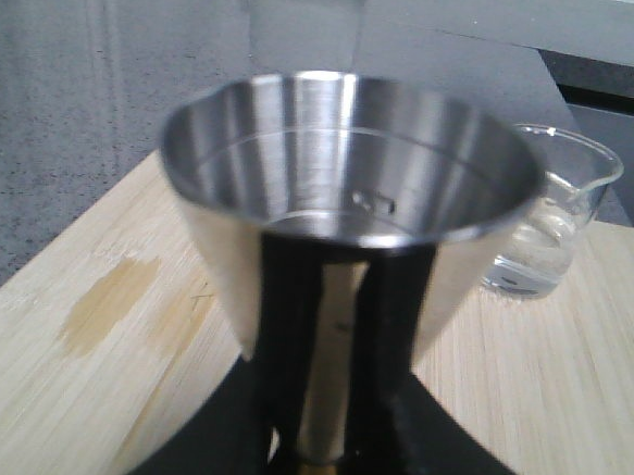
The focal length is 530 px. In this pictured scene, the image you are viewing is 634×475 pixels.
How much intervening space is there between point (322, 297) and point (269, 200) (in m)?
0.056

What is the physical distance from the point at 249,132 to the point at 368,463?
0.210ft

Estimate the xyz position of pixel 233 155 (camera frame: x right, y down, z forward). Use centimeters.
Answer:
(-1.7, -1.6, 10.5)

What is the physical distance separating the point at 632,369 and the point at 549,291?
43 millimetres

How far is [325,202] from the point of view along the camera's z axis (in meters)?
0.120

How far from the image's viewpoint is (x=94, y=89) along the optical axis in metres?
0.397

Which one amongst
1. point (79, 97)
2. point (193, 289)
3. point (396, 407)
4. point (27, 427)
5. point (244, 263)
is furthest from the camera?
point (79, 97)

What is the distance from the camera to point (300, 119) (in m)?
0.112

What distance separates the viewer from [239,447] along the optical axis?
72mm

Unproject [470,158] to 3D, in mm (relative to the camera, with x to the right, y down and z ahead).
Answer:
(30, -15, 103)

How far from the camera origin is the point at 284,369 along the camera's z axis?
7.4 cm

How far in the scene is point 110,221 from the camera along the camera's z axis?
9.46 inches

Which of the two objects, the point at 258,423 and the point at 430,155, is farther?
the point at 430,155

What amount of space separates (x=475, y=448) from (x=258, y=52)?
19.81 inches

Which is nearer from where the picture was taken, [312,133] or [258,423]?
[258,423]

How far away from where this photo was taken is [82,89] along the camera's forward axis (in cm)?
39.5

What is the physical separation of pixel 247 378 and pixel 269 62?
45.6 cm

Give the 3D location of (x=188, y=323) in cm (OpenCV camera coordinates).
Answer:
(-4.7, 3.1, 19.7)

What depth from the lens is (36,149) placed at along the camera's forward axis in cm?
31.7

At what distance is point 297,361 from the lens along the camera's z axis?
0.071 metres

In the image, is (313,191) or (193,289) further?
(193,289)

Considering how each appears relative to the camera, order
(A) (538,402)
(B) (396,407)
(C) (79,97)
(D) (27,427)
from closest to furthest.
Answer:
1. (B) (396,407)
2. (D) (27,427)
3. (A) (538,402)
4. (C) (79,97)

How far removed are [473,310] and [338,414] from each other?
0.514 feet
